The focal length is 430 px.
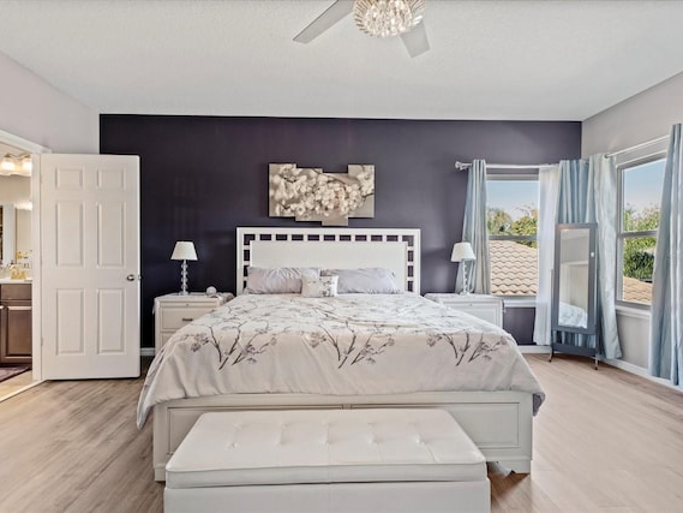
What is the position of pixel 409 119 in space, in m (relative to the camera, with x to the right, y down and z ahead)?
(0.79, -1.58, 5.02)

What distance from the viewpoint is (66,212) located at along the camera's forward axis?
3.92m

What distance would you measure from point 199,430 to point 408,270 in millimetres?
3414

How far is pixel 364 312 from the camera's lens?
3106 mm

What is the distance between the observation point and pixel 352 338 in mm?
2374

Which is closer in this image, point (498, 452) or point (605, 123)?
point (498, 452)

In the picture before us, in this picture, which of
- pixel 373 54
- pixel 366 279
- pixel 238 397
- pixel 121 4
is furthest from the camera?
pixel 366 279

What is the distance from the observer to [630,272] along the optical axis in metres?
4.55

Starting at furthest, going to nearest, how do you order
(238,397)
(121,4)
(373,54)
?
1. (373,54)
2. (121,4)
3. (238,397)

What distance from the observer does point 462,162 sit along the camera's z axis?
5.07 m

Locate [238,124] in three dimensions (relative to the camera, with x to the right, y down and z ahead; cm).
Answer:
(-117, -150, 487)

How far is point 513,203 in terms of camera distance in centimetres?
521

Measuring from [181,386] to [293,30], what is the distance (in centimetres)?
244

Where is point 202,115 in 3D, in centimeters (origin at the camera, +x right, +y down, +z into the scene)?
(-157, -158, 483)

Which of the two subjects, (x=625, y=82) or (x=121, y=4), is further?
(x=625, y=82)

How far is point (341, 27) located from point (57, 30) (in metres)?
2.00

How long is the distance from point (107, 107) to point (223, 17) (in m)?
2.42

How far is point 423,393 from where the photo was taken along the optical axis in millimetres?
2338

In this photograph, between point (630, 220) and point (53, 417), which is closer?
point (53, 417)

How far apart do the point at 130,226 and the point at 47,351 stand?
53.7 inches

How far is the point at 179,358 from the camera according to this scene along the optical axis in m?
2.25

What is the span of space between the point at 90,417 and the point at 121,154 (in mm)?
2929

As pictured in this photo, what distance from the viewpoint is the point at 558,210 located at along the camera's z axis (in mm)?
4894
